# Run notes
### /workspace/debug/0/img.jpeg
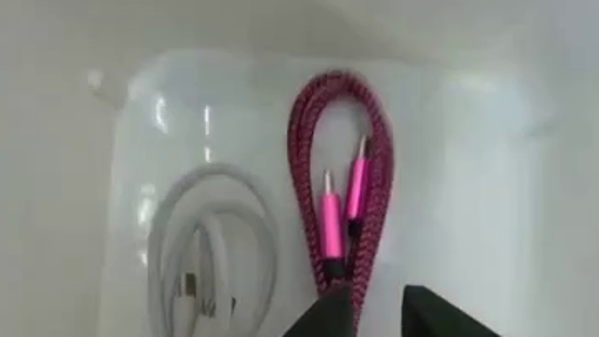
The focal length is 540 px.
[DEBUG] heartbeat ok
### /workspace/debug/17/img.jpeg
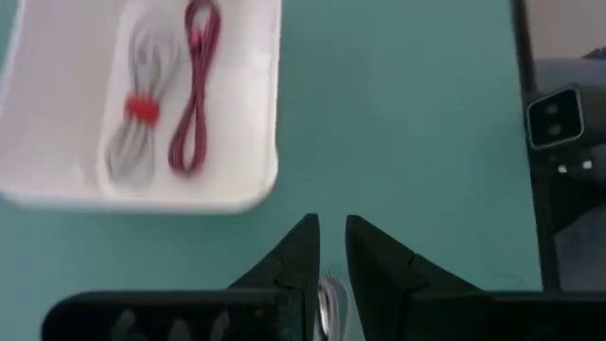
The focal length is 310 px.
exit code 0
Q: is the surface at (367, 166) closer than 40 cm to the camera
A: yes
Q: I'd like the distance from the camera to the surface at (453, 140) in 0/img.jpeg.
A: 15.2 cm
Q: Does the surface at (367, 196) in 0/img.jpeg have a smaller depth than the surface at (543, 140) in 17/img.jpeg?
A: yes
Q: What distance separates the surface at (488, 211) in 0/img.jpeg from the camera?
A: 14.7 cm
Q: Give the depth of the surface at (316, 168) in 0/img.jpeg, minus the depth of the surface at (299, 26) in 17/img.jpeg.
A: -9.9 cm
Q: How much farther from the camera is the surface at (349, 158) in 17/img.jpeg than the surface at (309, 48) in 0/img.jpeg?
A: 8.5 cm
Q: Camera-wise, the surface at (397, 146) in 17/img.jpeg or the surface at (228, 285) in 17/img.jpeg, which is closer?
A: the surface at (228, 285) in 17/img.jpeg
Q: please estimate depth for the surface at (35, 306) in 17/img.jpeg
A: 19.3 cm
